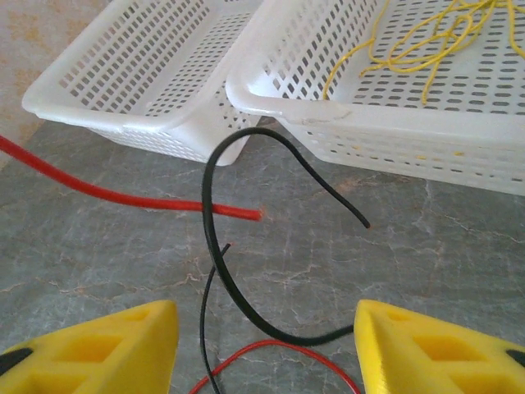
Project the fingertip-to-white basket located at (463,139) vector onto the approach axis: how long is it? 6.4 centimeters
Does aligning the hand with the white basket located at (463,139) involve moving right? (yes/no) Yes
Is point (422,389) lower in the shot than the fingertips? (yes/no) Yes
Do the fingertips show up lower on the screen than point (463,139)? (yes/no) Yes
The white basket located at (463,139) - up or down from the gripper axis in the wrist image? Up
